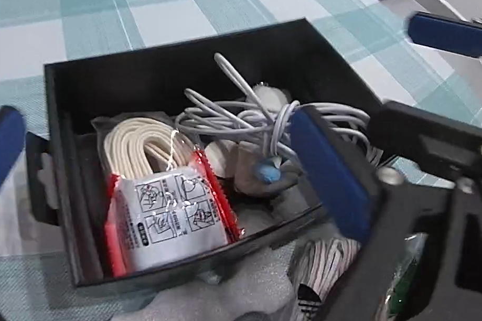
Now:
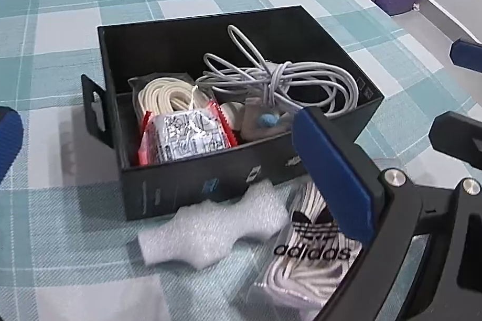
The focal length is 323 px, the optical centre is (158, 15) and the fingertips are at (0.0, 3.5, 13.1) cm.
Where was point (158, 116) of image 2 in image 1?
[127, 182]
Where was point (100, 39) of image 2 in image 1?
[49, 79]
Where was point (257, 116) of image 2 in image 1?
[254, 165]
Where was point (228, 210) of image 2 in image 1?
[220, 289]
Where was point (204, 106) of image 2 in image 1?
[188, 158]
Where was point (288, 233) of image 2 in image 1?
[292, 311]
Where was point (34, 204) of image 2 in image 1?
out of view
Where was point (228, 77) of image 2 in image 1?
[218, 121]
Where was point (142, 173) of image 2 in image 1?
[105, 285]
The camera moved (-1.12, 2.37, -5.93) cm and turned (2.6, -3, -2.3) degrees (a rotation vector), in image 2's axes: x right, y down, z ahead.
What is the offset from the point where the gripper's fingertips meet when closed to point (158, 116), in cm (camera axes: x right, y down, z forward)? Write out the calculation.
In image 1: (127, 182)
Lens distortion: too large to triangulate
Depth by eye ≈ 19.7 cm
Right of the camera ≈ 0.0 cm
Down from the camera ≈ 6.4 cm
From the fingertips = (right, down, depth) - fingertips = (0.0, 6.4, 19.7) - (0.0, 3.5, 13.1) = (0.0, 2.9, 6.6) cm
Between the fingers? no
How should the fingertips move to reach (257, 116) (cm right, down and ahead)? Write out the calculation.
In image 1: (254, 165)
Lens distortion: too large to triangulate
Depth by eye ≈ 21.7 cm
Right of the camera ≈ 7.1 cm
Down from the camera ≈ 7.3 cm
From the fingertips = (right, down, depth) - fingertips = (7.1, 7.3, 21.7) - (0.0, 3.5, 13.1) = (7.1, 3.8, 8.6) cm
Between the fingers? no
